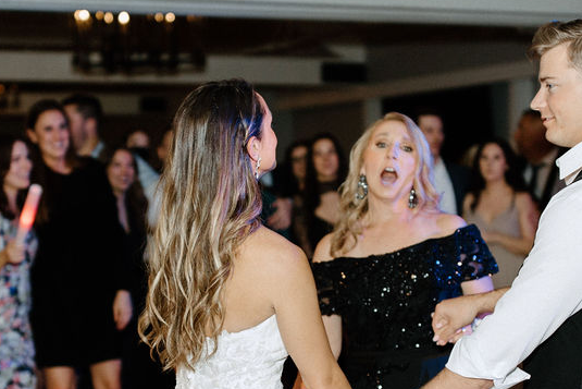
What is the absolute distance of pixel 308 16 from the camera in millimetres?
5967

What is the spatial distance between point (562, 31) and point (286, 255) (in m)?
0.67

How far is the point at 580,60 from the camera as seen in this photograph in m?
2.12

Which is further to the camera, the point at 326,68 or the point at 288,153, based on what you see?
the point at 326,68

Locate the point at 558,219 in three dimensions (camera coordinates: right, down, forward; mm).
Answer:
(473, 44, 1991)

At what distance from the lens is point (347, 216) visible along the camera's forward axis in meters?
3.30

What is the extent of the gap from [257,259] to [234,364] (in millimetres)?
224

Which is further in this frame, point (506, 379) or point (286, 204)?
point (286, 204)

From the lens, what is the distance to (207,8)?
5676 mm

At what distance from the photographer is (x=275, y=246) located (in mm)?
2063

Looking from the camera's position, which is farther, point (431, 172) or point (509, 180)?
point (509, 180)

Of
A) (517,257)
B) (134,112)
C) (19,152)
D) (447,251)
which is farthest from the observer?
(134,112)

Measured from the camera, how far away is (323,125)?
13185mm

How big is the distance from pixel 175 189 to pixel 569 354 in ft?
2.55

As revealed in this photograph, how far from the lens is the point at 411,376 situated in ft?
9.88

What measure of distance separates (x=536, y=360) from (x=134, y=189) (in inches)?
145

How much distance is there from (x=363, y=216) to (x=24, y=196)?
6.07ft

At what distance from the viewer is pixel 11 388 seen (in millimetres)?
4474

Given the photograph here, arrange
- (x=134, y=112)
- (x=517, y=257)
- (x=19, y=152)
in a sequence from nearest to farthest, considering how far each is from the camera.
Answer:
(x=19, y=152)
(x=517, y=257)
(x=134, y=112)

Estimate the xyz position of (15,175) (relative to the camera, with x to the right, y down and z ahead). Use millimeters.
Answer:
(-1097, -73, 4528)

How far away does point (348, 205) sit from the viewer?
10.9 ft

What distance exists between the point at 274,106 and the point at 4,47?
391 cm

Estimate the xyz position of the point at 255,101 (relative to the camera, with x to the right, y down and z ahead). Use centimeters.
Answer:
(-7, -17, 212)
